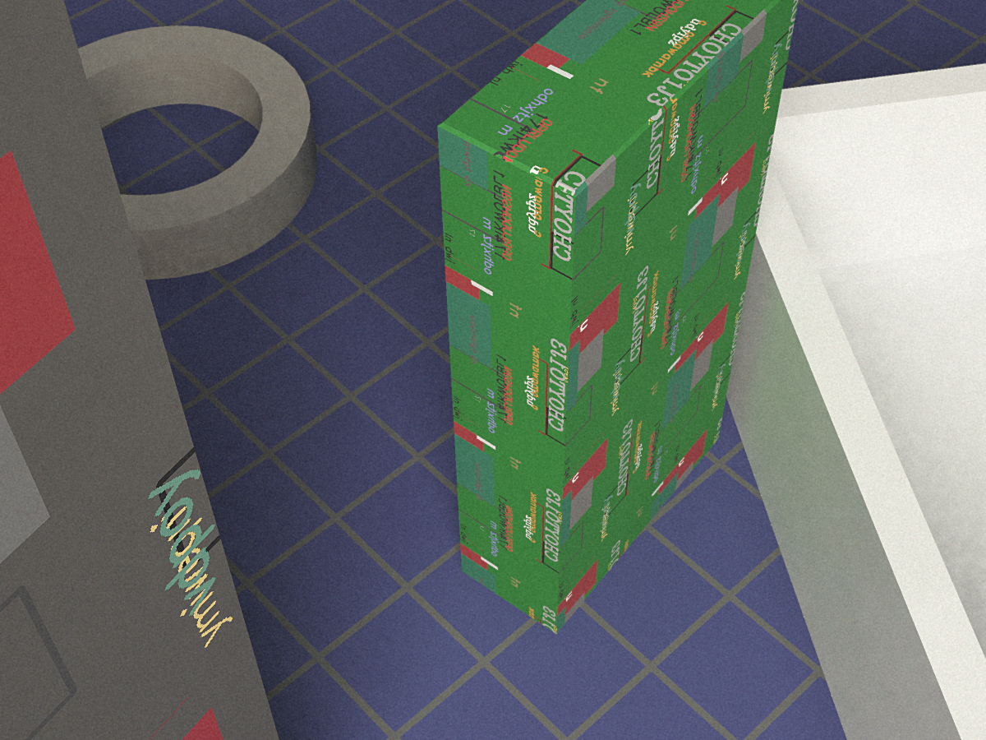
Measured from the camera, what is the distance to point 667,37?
0.310m

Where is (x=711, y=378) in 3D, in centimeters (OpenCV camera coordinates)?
(6.3, 0.2, 41.8)

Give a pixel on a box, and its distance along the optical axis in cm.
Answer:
(600,277), 31.1 cm

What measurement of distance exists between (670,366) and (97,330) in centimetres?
21.9

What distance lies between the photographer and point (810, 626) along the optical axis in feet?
1.354

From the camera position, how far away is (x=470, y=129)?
0.960 ft

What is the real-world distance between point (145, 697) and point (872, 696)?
0.663 feet

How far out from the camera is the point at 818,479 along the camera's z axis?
1.268 ft

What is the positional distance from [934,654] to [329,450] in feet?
0.668

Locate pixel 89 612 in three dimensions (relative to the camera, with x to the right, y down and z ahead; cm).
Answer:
(-6.0, 3.6, 21.5)

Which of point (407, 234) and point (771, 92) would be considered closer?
point (771, 92)

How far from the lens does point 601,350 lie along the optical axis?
33.4 centimetres

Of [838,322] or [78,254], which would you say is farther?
[838,322]

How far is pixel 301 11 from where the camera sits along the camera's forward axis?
1.967 ft

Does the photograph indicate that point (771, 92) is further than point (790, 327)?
No

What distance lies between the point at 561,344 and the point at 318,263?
0.209 m

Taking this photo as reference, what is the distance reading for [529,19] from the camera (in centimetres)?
59.4

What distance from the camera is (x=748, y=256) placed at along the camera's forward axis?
0.391 metres
